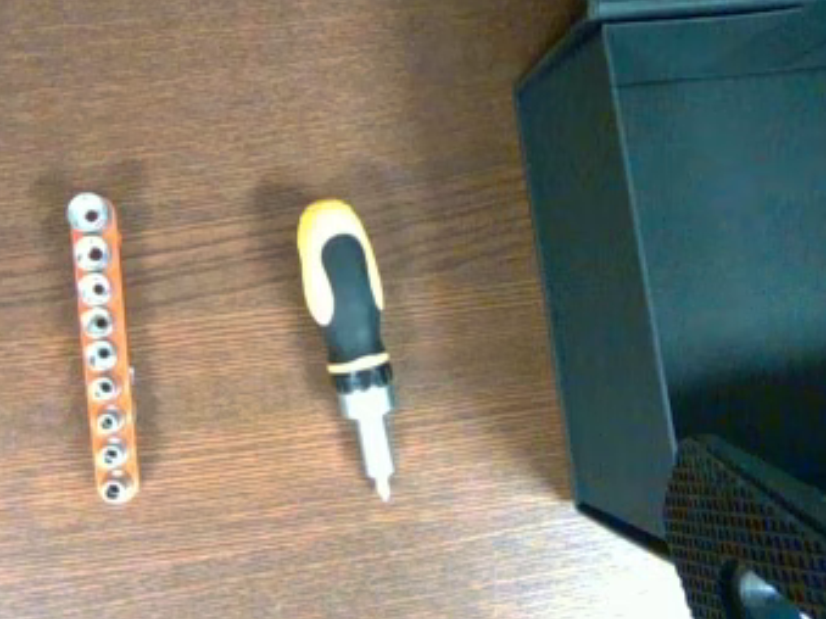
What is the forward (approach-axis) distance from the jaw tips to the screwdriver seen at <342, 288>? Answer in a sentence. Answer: The fingertips would come level with the screwdriver seen at <342, 288> after a forward move of 18.7 centimetres.
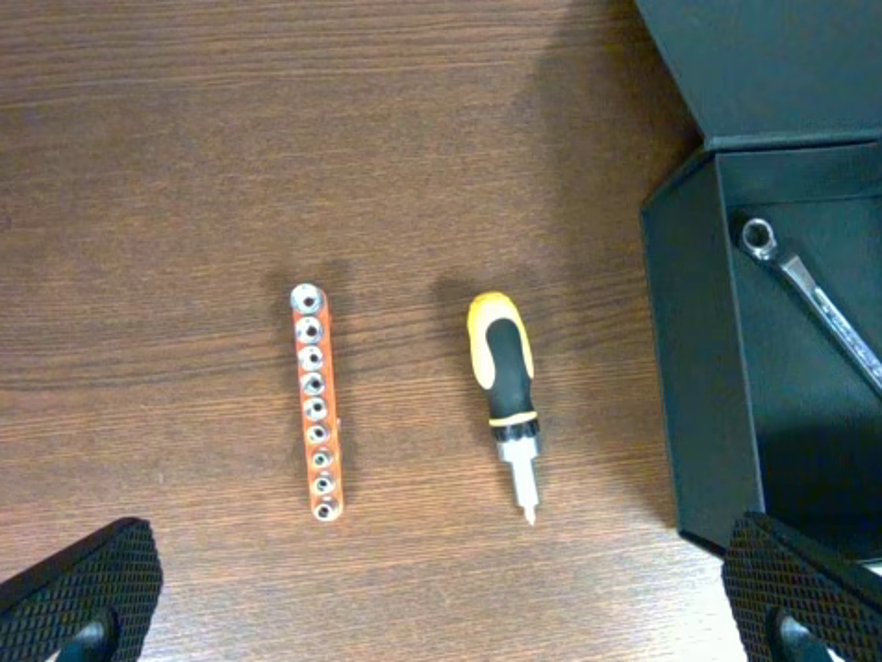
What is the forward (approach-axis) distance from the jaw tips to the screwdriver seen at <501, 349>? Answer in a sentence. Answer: The fingertips would come level with the screwdriver seen at <501, 349> after a forward move of 19.3 centimetres.
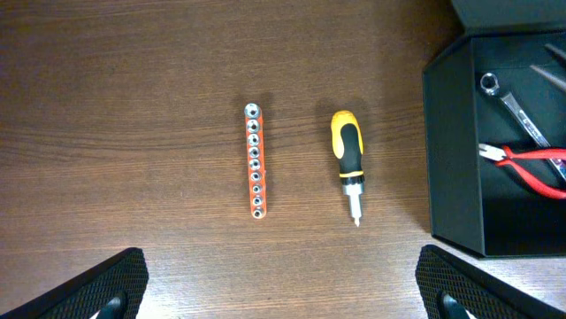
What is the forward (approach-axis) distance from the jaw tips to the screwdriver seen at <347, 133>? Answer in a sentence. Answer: The fingertips would come level with the screwdriver seen at <347, 133> after a forward move of 19.4 centimetres.
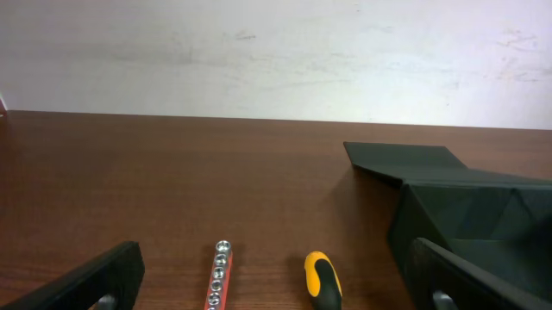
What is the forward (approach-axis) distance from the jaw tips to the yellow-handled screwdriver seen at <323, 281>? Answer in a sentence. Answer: The fingertips would come level with the yellow-handled screwdriver seen at <323, 281> after a forward move of 10.1 centimetres.
